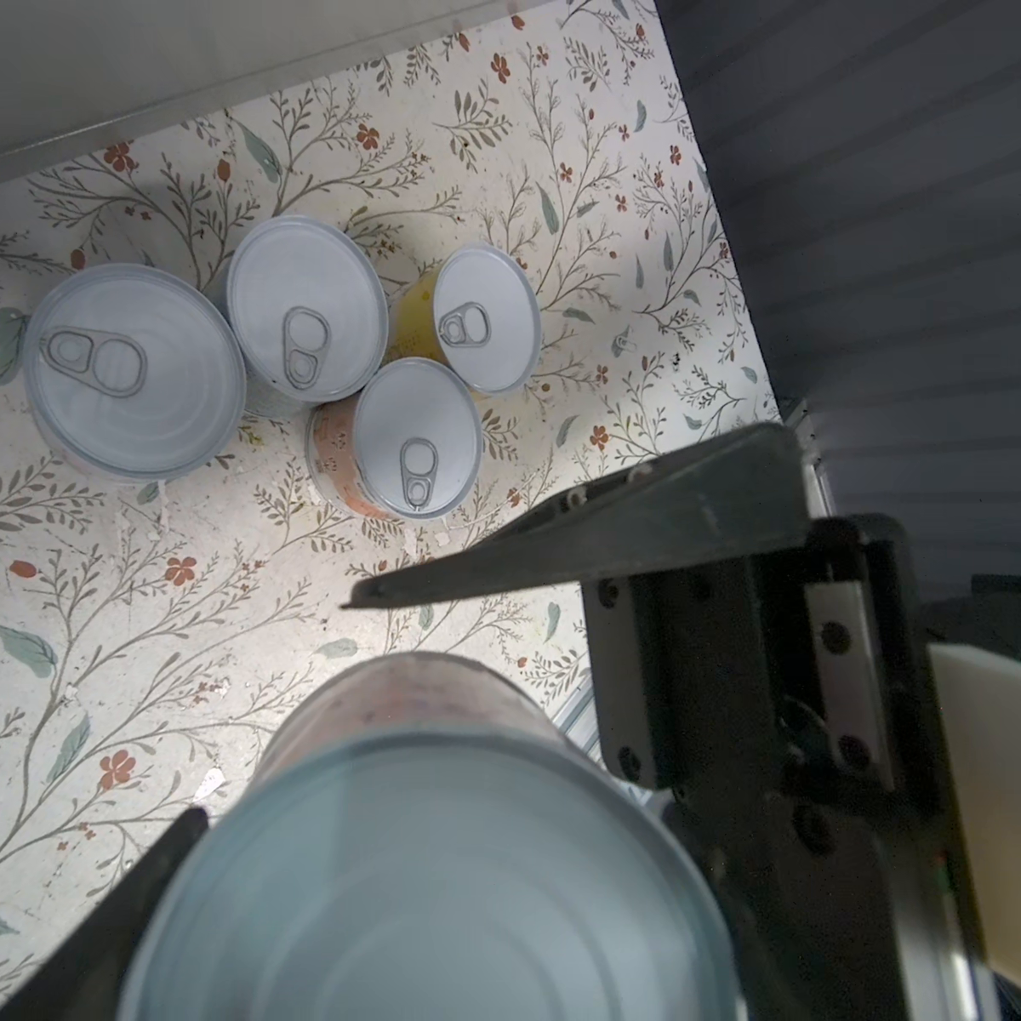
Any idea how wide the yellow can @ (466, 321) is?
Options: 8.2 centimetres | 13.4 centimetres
8.2 centimetres
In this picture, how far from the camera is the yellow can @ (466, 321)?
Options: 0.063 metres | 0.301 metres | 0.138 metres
0.301 metres
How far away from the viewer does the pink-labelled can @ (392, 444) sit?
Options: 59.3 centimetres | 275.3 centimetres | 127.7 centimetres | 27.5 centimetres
27.5 centimetres
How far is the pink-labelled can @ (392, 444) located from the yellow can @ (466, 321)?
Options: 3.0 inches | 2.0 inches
3.0 inches
